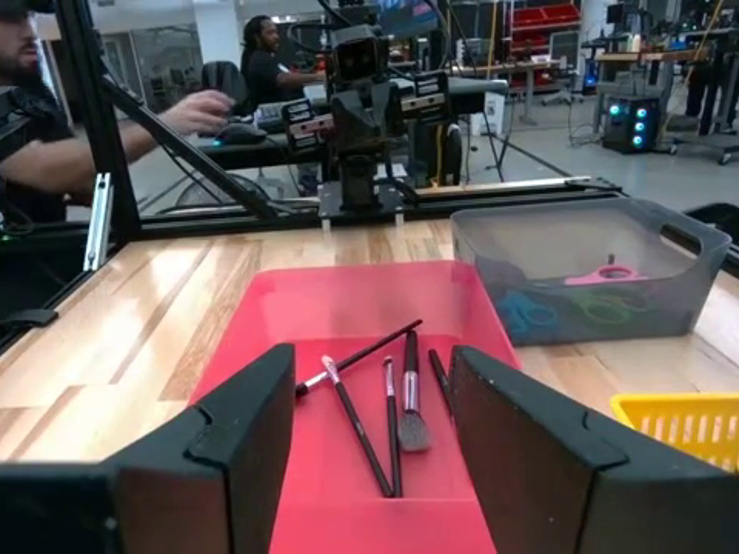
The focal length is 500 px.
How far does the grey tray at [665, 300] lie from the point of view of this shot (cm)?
39.4 cm
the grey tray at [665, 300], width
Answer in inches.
7.2 in
